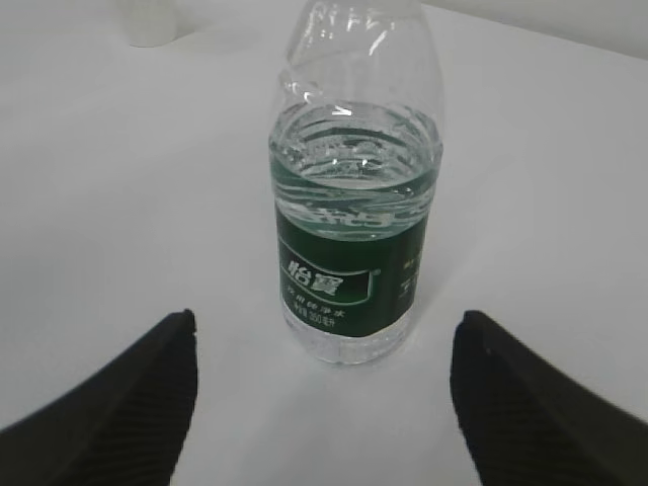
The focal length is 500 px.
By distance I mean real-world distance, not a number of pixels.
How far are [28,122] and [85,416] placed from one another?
371mm

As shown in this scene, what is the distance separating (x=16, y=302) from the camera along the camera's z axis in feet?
0.814

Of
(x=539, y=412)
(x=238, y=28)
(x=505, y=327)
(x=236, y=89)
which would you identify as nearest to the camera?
(x=539, y=412)

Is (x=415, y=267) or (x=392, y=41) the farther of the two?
(x=392, y=41)

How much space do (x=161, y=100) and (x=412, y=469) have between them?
32.8 centimetres

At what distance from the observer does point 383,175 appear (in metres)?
0.153

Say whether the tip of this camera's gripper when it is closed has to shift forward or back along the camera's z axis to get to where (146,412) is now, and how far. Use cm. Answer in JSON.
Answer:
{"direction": "back", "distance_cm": 3.3}

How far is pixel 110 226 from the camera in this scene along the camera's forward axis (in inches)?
11.36

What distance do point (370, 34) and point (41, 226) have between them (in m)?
0.345

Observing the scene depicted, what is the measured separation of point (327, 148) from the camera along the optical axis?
0.495 feet

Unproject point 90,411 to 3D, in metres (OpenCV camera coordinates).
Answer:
(-0.035, 0.028, 0.075)

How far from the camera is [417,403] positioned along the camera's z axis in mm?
206

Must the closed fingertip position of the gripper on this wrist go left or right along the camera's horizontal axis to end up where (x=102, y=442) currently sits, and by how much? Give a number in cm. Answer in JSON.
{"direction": "left", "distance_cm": 3.1}

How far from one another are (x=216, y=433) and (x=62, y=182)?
207 mm

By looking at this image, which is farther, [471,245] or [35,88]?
[35,88]

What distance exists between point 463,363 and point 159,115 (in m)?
0.333

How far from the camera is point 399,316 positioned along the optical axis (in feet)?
0.670

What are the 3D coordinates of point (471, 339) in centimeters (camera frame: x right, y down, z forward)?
(3.1, 2.4, 10.6)

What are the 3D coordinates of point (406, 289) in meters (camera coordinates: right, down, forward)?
(0.032, 0.025, 0.195)

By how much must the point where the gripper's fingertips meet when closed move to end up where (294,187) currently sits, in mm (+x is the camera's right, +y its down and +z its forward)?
(-9, -38, 40)

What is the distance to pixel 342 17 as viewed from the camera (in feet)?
1.716

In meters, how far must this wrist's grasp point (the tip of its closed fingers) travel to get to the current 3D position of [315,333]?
0.087

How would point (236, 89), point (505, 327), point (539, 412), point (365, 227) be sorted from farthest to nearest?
1. point (236, 89)
2. point (505, 327)
3. point (365, 227)
4. point (539, 412)

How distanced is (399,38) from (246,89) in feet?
0.553

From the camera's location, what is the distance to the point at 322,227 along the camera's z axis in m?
0.164

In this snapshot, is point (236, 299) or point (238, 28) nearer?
point (236, 299)

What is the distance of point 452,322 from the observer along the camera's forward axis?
0.236 m
